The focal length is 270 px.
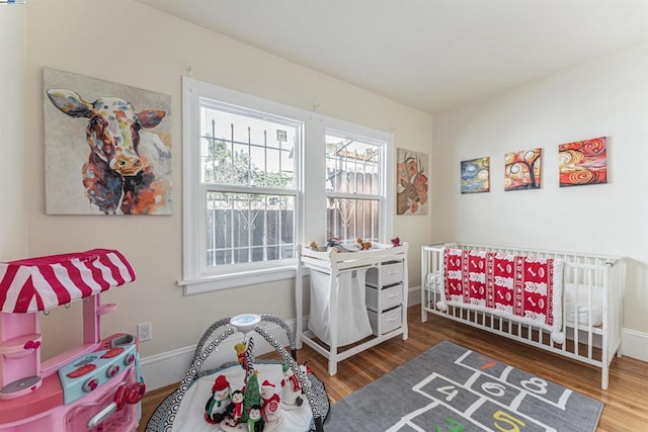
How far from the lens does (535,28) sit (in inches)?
74.2

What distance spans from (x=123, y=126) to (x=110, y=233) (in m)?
0.64

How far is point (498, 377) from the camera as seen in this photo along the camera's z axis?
72.4 inches

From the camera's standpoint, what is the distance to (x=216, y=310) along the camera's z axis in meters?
1.98

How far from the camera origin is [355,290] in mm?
2199

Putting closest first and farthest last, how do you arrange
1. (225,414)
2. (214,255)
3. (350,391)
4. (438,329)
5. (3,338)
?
(3,338), (225,414), (350,391), (214,255), (438,329)

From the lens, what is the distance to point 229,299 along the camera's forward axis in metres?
2.04

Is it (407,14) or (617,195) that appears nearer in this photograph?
(407,14)

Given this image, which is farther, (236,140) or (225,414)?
(236,140)

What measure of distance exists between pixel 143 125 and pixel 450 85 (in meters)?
2.71

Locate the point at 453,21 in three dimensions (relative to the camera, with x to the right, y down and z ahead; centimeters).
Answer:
(86, -130, 182)

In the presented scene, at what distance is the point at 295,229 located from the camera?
7.91 feet

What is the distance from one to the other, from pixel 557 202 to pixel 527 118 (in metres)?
0.87

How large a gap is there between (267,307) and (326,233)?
2.76 feet

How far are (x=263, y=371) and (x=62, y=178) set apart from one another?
65.6 inches

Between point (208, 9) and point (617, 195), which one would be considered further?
point (617, 195)

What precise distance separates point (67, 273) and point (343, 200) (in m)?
2.13

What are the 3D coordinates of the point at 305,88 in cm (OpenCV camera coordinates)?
(-17, -113, 239)

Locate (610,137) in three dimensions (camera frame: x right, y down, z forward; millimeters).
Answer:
(2319, -640, 2199)

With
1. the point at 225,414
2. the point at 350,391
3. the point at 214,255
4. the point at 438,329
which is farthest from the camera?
the point at 438,329

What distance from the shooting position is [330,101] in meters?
2.56

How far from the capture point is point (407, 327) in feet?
8.59

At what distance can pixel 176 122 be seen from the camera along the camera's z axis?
181cm
